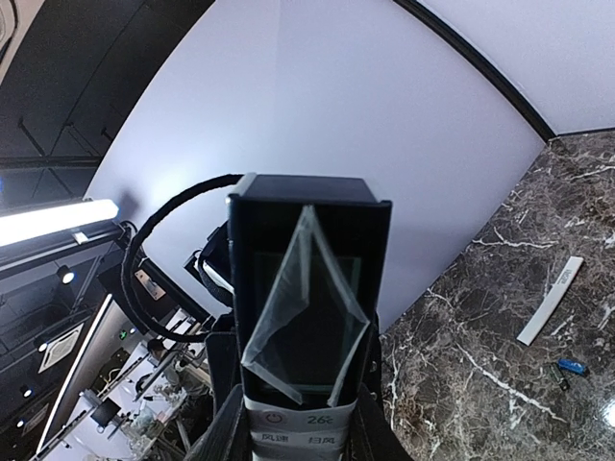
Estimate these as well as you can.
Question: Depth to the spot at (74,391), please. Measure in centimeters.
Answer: 344.7cm

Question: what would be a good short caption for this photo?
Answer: gripper over a dark marbled surface

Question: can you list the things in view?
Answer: there's a remote control with peeling clear film, a black gripper with a cable, a slim white strip, a small blue item, a marbled surface, a white panel and a bright ceiling light.

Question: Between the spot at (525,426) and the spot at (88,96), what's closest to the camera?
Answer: the spot at (525,426)

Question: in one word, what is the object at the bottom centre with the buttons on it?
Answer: remote

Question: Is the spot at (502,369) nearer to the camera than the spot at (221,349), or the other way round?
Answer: the spot at (221,349)

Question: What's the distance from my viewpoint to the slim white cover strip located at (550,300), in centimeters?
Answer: 36.4cm

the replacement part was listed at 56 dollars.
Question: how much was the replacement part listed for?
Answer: it was listed at 56 dollars.

